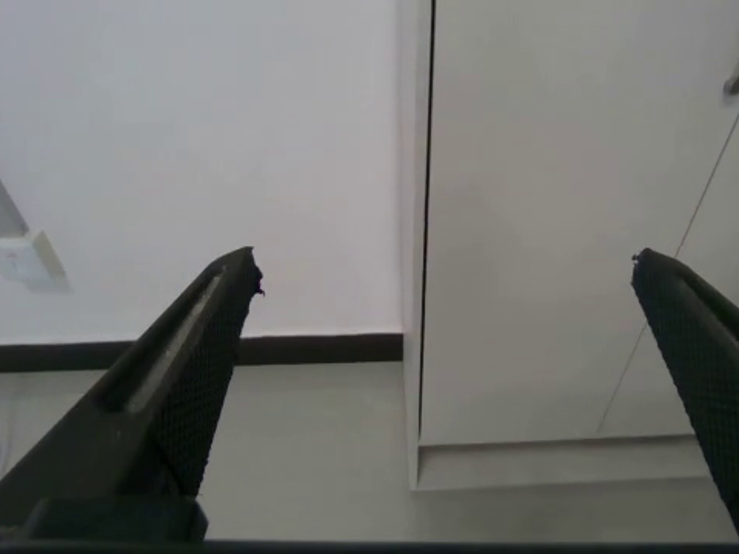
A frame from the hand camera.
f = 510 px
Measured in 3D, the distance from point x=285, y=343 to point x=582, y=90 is 52.8 cm.
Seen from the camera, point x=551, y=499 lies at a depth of 59.8 cm.
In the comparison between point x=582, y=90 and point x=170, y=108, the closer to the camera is point x=582, y=90.
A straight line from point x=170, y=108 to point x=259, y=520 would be 46.7 cm long.
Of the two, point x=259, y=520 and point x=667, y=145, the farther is point x=259, y=520.
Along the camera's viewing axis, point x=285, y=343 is 71.1 cm out.
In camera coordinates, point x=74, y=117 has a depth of 52.7 cm.
